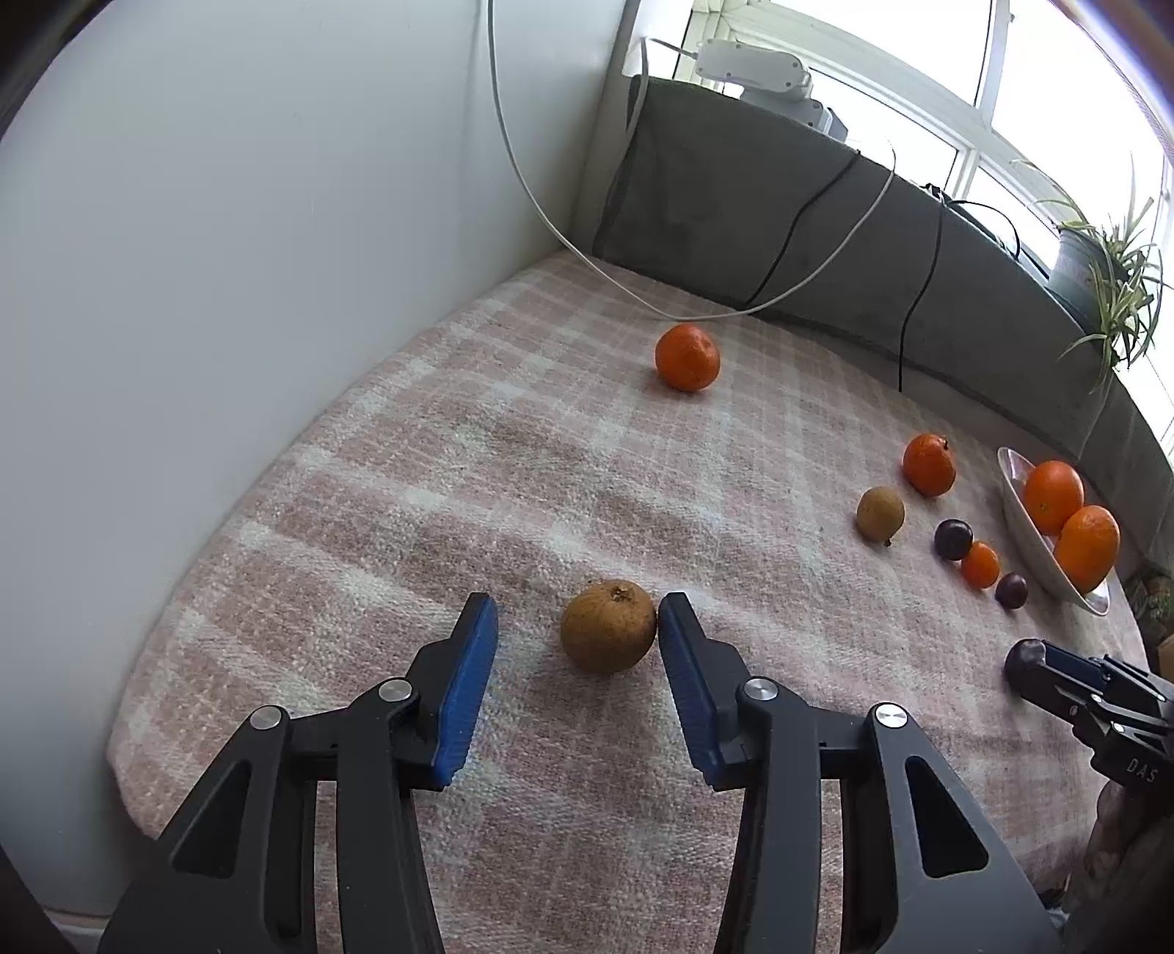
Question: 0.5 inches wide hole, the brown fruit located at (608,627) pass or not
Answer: no

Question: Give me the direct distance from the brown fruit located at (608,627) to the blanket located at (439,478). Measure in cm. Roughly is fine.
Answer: Roughly 8 centimeters in a straight line.

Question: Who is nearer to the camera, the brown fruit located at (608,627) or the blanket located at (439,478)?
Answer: the brown fruit

